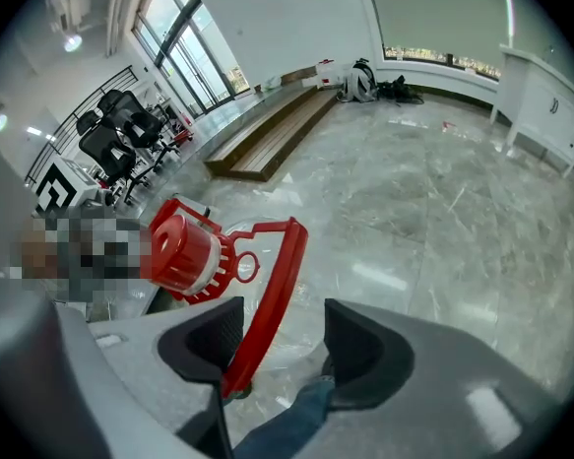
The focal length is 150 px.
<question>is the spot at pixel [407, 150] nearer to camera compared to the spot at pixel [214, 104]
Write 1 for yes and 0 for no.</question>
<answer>1</answer>
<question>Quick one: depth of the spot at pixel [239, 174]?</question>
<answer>Around 105.2 cm</answer>
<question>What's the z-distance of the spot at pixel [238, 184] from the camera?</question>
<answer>Around 107.6 cm</answer>
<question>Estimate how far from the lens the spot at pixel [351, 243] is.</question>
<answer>Around 56.5 cm</answer>
